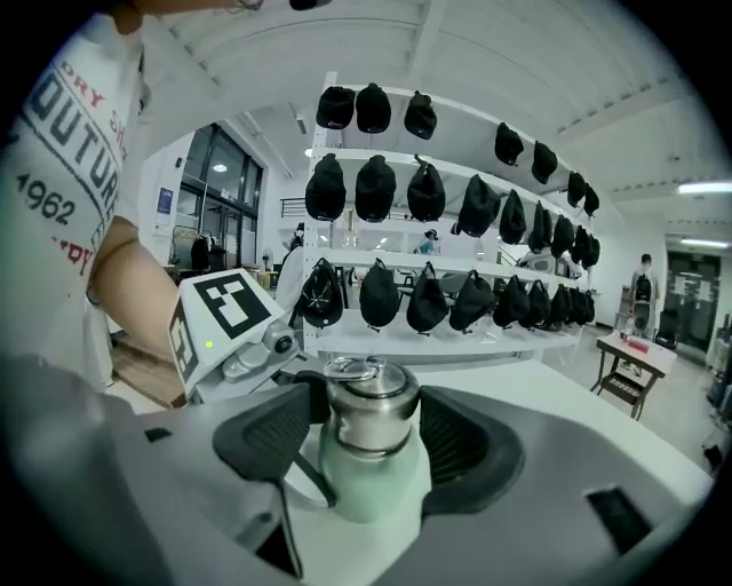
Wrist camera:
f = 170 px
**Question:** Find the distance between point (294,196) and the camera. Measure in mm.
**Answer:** 4954 mm

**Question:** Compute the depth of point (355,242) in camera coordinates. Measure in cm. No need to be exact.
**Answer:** 63 cm

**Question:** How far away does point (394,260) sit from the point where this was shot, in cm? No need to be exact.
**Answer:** 64 cm

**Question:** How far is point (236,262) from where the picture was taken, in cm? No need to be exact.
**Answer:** 402 cm

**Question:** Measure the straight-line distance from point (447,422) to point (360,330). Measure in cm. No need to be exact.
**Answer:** 74 cm

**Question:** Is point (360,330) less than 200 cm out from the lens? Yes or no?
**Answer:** yes

